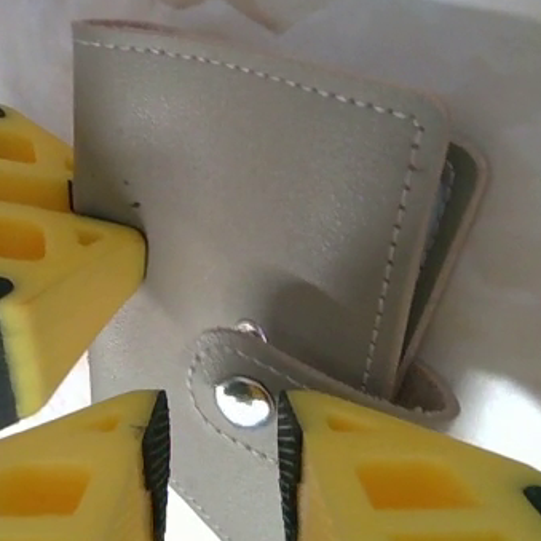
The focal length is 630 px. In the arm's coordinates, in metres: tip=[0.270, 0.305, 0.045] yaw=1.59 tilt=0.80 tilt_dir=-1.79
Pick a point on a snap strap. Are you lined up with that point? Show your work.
Snap strap: at (246, 399)
Where the gripper would land if it went straight down: (257, 400)
Error right in the image ≈ -0.002 m
Error up in the image ≈ -0.001 m
Image right, in the arm's axes = (cos(yaw), sin(yaw)) = (cos(1.59), sin(1.59)) = (-0.019, 1.000)
Image up, in the arm's axes = (-sin(yaw), cos(yaw)) = (-1.000, -0.019)
Move = error right × image right + error up × image up = -0.002 × (-0.019, 1.000) + (-0.001) × (-1.000, -0.019) = (0.001, -0.002) m
New position = tip + move = (0.270, 0.305) + (0.001, -0.002) = (0.271, 0.303) m
Distance to move = √(0.001² + (-0.002)²) = 0.002 m
Lined up (within 0.02 m)? 0.002 < 0.02, so yes
